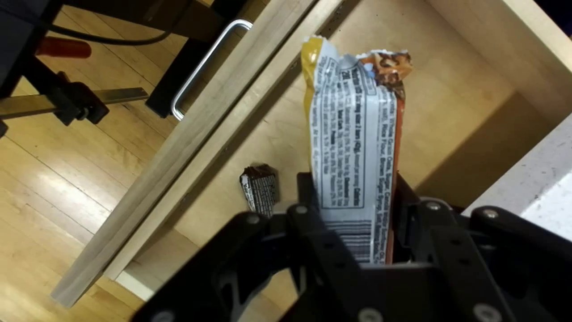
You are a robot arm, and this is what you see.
Operator: Between the snack bar at column 348, row 124 and the dark brown wrapped bar at column 261, row 192, which is further from where the shot was taken?
Robot: the dark brown wrapped bar
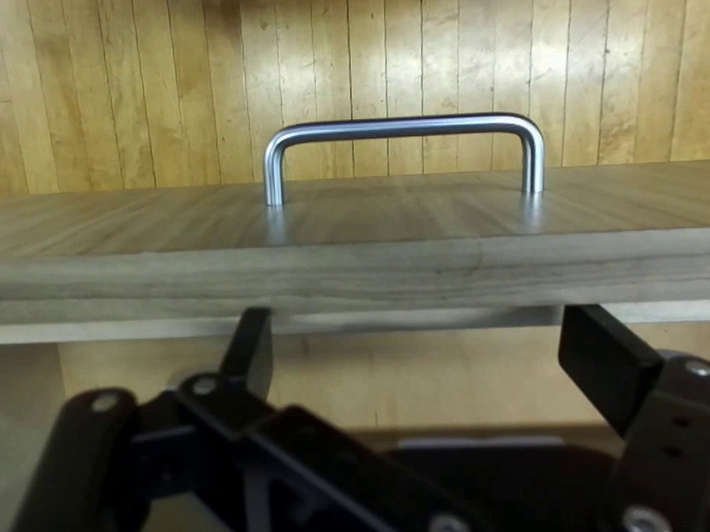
Operator: Between the spot at pixel column 693, row 295 and the spot at pixel column 251, row 86, which is further from where the shot was taken?
Robot: the spot at pixel column 251, row 86
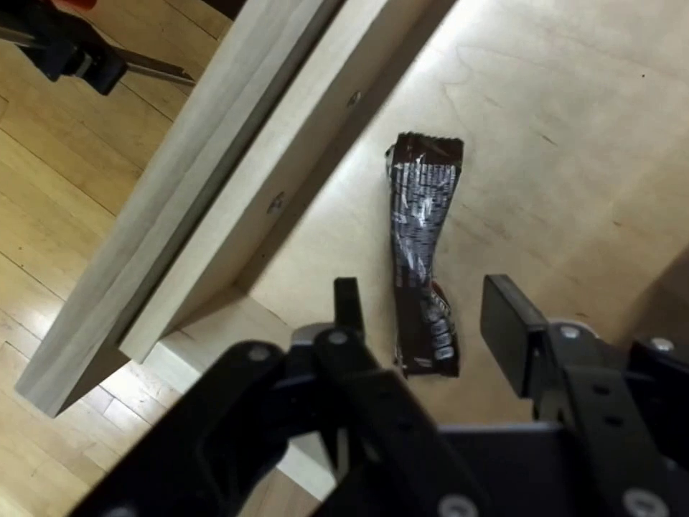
Operator: Between the crumpled dark brown wrapped bar at column 426, row 215 and the spot at pixel column 602, row 360, which is further from where the shot was taken?
Robot: the crumpled dark brown wrapped bar at column 426, row 215
